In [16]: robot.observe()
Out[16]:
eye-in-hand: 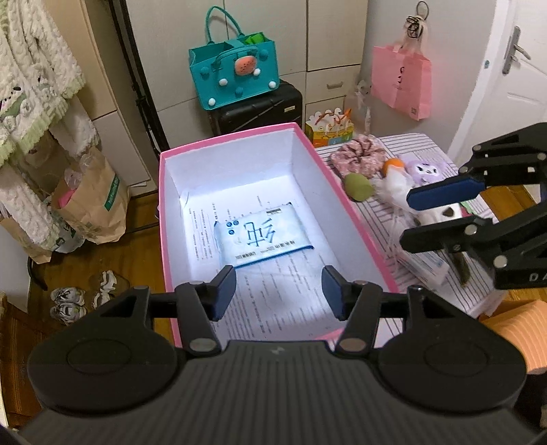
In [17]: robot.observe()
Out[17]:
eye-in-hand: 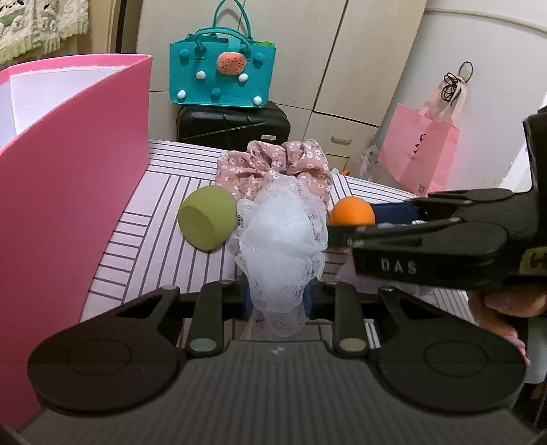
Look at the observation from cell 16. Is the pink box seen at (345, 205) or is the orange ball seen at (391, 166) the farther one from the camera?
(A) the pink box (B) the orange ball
(B) the orange ball
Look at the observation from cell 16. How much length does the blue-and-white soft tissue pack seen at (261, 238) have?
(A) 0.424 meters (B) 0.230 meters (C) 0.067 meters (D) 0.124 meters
(D) 0.124 meters
